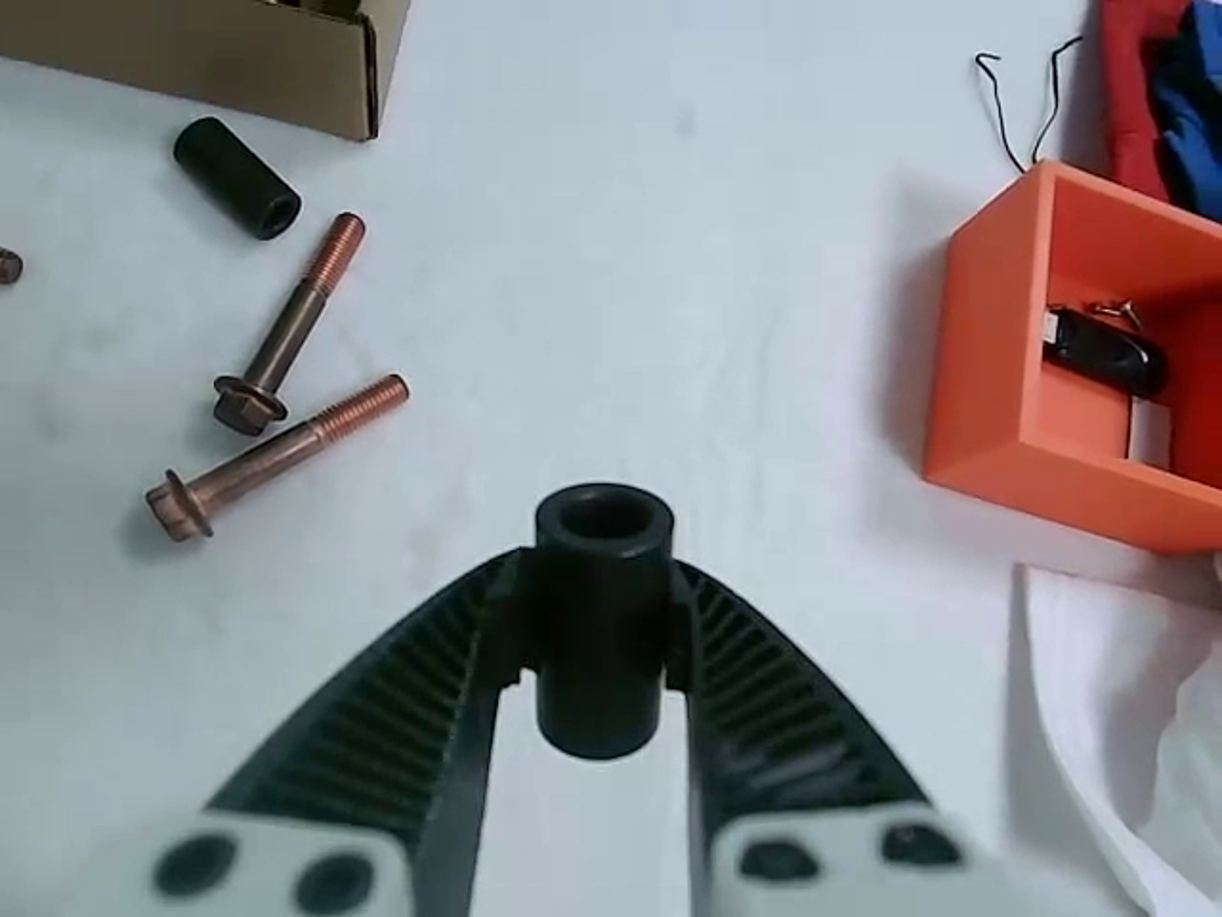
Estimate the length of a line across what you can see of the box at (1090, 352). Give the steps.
Actual span ≈ 11.3 cm
Endpoints: (1070, 523), (1110, 182)
Span in pixels = √((1110 − 1070)² + (523 − 182)²) = 343 px
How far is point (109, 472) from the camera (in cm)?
23.4
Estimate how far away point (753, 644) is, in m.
0.115
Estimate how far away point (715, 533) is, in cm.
27.0
